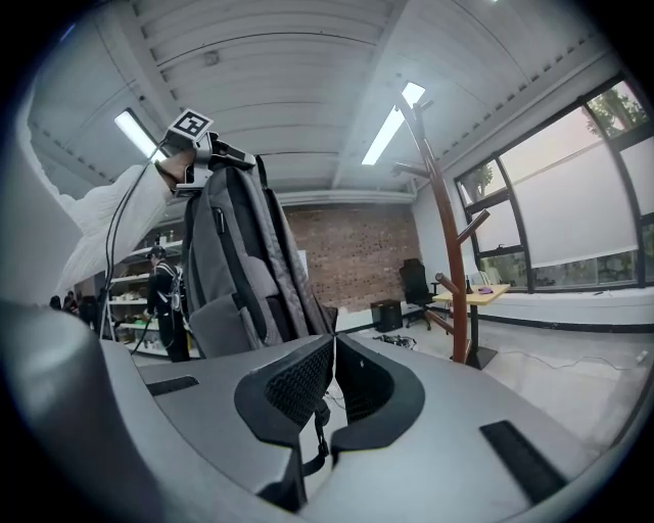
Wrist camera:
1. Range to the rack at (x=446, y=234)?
0.30 meters
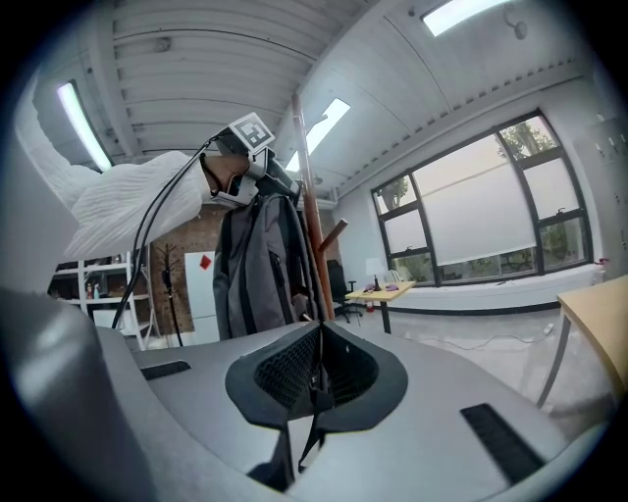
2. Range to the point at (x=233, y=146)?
0.20 meters
